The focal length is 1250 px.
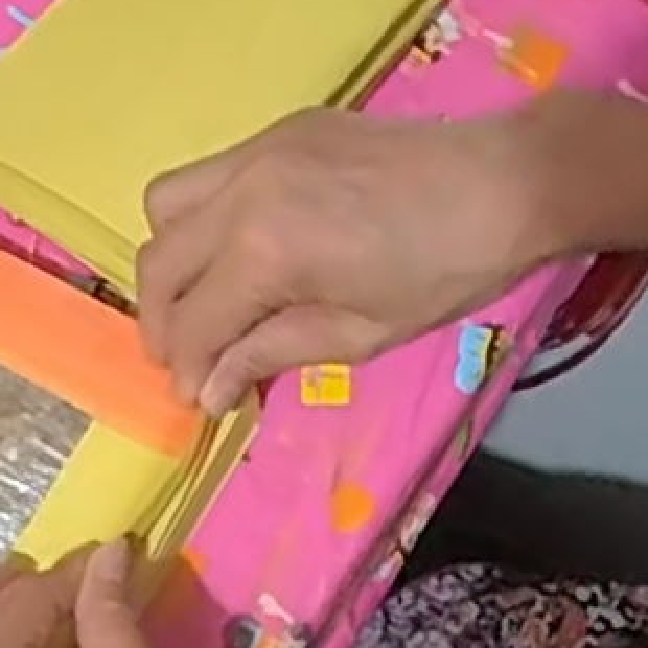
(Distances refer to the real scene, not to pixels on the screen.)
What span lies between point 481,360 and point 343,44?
0.414 feet

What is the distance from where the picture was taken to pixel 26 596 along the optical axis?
0.349 m

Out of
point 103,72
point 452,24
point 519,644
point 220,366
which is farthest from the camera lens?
point 519,644

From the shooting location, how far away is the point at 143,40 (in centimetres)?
46.3

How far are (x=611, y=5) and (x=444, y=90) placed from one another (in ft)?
0.259

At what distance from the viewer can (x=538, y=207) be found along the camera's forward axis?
0.357 m

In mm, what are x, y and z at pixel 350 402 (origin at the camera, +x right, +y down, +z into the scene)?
(9, 28, 455)

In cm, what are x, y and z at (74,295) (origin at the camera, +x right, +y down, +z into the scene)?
(-8.7, -1.0, 43.4)

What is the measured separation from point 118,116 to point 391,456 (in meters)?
0.161

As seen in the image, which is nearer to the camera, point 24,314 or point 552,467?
point 24,314

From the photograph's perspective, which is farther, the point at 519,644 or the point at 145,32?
the point at 519,644

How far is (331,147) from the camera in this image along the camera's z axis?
36.5 centimetres

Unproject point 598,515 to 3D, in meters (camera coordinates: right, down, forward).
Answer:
(0.235, 0.165, 1.095)

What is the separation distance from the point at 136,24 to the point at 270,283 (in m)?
0.156

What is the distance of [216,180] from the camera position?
1.241 feet

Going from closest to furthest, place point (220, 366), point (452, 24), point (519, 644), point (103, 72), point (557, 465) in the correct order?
1. point (220, 366)
2. point (103, 72)
3. point (452, 24)
4. point (519, 644)
5. point (557, 465)

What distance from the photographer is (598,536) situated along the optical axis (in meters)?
1.131

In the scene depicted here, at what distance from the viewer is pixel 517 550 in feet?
3.962

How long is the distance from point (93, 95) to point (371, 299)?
0.162 meters

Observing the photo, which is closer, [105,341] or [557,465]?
[105,341]

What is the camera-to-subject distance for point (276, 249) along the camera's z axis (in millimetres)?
351

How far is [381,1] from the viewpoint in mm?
461

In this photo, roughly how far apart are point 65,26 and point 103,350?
12.5 cm
